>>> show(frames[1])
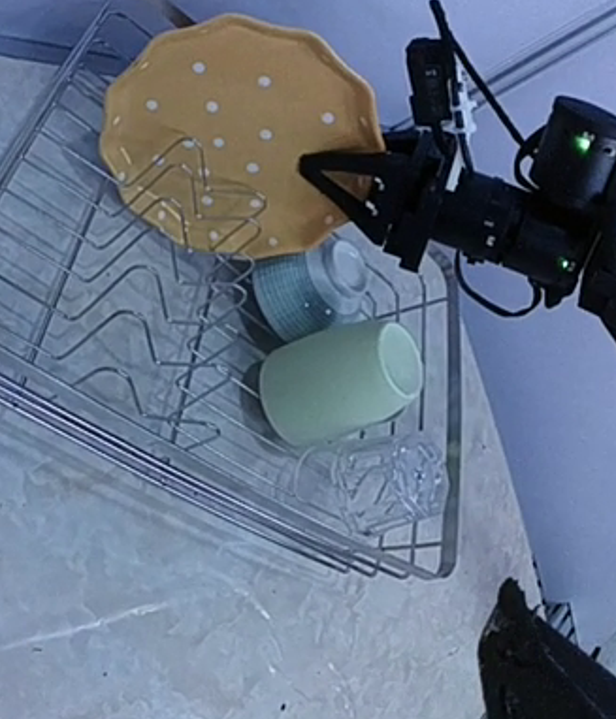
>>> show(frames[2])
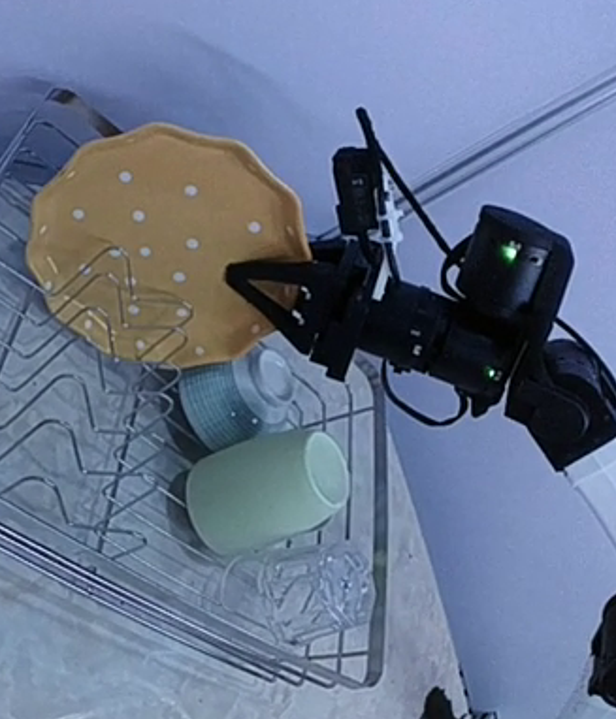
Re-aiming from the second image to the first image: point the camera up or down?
Down.

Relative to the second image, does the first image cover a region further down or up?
Down.

